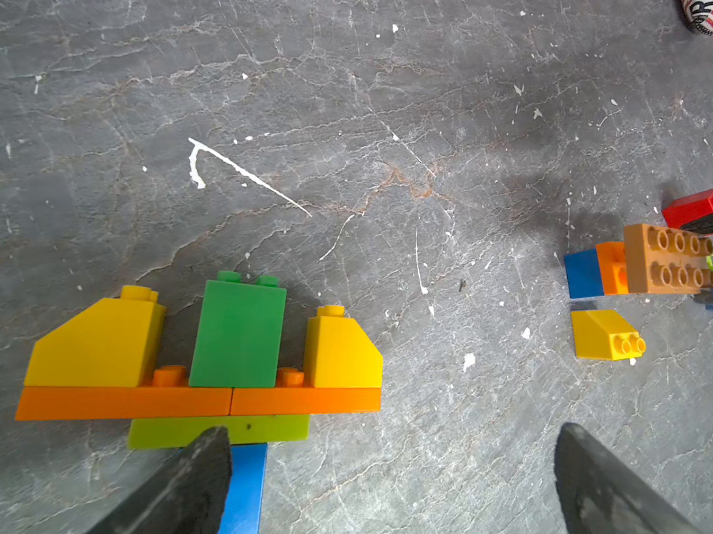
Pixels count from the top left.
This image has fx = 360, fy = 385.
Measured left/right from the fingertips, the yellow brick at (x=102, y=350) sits 3.9 inches to the left.
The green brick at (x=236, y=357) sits 3.0 inches from the gripper's fingertips.
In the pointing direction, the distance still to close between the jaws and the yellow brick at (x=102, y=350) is 1.3 inches.
